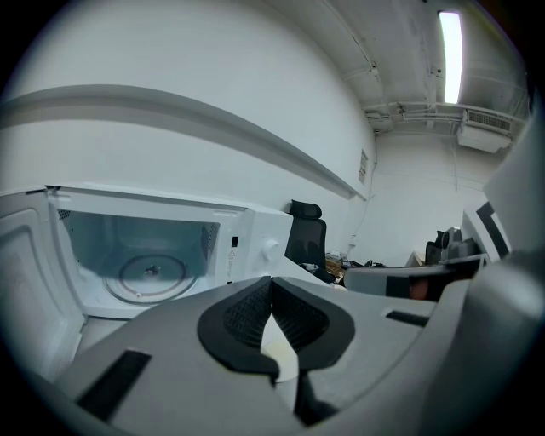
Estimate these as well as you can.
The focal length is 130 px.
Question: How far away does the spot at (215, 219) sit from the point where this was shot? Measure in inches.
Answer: 8.0 inches

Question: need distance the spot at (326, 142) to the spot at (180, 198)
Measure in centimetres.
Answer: 143.5 centimetres

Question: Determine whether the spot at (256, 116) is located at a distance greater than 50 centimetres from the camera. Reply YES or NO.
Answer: YES

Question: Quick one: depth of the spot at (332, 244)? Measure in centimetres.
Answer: 204.3 centimetres

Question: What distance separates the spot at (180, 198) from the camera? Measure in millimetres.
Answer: 162 millimetres

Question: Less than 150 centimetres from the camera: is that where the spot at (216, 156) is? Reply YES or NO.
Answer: YES

